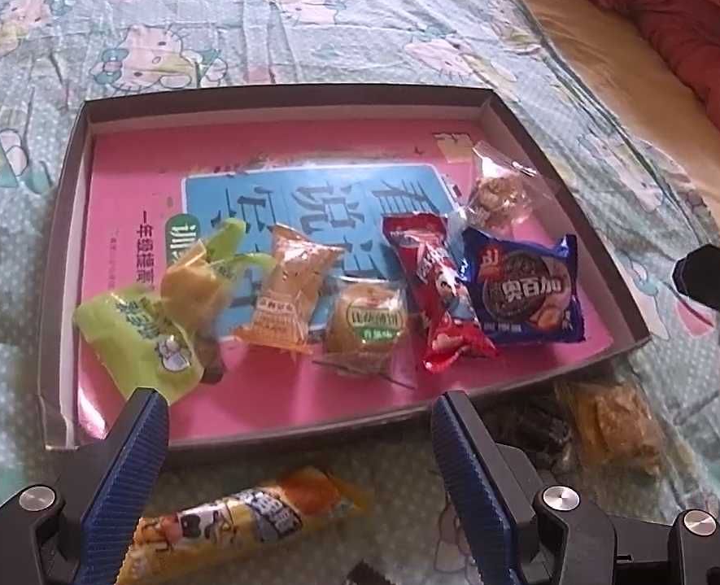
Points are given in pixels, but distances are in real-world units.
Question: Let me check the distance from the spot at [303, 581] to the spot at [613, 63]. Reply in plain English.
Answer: Straight-line distance, the spot at [303, 581] to the spot at [613, 63]: 64.6 centimetres.

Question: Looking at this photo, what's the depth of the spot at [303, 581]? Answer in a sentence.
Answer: The distance from the camera to the spot at [303, 581] is 18.3 centimetres.

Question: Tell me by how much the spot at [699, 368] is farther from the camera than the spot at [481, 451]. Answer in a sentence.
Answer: The offset in depth of the spot at [699, 368] relative to the spot at [481, 451] is 18.7 centimetres.

